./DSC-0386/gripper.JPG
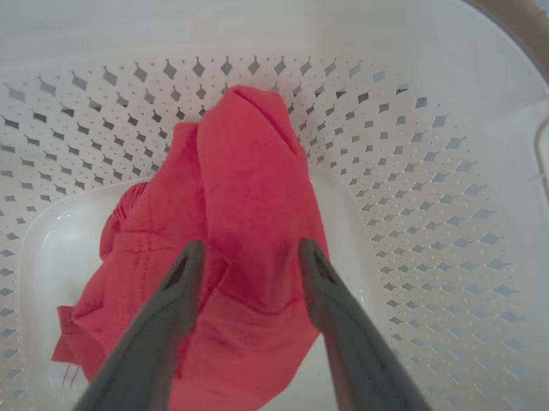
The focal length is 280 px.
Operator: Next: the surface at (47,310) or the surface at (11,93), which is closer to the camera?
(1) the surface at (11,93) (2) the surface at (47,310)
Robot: (1) the surface at (11,93)
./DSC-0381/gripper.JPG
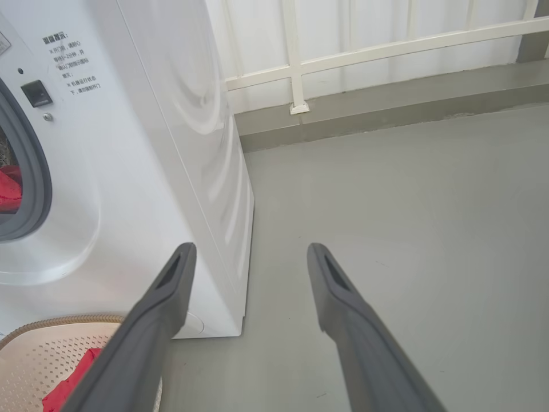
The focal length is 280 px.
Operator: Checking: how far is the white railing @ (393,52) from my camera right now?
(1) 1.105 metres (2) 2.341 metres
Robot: (1) 1.105 metres
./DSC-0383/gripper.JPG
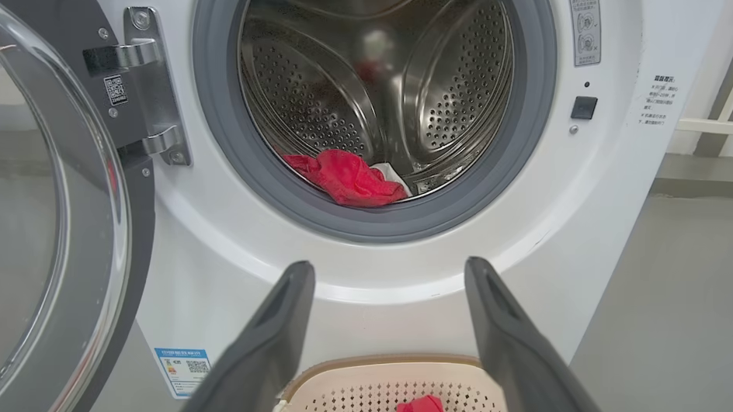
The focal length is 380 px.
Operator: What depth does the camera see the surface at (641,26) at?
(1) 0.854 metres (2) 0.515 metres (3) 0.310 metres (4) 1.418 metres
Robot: (3) 0.310 metres
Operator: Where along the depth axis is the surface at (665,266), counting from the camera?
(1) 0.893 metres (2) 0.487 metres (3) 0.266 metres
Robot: (1) 0.893 metres
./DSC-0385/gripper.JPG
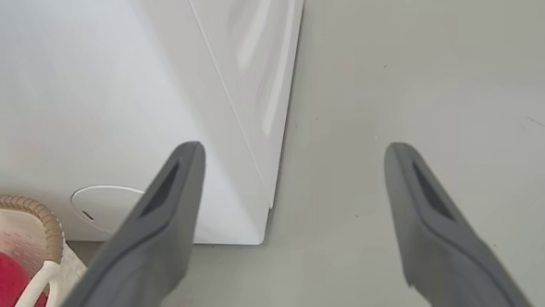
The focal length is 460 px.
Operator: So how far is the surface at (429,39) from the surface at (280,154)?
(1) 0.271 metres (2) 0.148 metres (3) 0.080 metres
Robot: (1) 0.271 metres
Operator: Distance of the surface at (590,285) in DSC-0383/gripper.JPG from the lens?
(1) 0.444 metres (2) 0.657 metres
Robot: (1) 0.444 metres
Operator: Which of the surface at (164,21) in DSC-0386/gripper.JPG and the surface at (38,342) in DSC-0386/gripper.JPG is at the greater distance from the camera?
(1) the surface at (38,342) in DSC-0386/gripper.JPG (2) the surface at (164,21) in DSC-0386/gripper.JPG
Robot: (1) the surface at (38,342) in DSC-0386/gripper.JPG
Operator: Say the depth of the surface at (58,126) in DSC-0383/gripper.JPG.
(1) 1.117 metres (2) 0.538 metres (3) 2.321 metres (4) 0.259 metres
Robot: (4) 0.259 metres
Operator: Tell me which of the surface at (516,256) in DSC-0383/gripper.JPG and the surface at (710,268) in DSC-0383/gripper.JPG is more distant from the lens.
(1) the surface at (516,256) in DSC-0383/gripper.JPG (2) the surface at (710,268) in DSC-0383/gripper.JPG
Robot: (2) the surface at (710,268) in DSC-0383/gripper.JPG
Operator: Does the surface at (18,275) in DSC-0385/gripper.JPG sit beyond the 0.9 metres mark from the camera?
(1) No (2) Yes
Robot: (1) No
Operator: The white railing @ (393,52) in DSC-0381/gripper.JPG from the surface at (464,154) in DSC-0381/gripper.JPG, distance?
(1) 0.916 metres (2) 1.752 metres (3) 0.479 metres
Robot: (3) 0.479 metres
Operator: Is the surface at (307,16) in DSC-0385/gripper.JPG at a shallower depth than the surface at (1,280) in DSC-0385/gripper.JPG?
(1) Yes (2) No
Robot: (2) No
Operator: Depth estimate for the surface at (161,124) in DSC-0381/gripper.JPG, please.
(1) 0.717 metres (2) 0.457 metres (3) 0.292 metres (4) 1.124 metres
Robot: (3) 0.292 metres
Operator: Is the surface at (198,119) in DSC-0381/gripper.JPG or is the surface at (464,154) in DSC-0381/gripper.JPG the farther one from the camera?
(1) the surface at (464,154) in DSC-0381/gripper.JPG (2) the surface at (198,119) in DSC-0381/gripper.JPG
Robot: (1) the surface at (464,154) in DSC-0381/gripper.JPG
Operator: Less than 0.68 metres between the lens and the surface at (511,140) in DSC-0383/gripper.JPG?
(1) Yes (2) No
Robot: (1) Yes
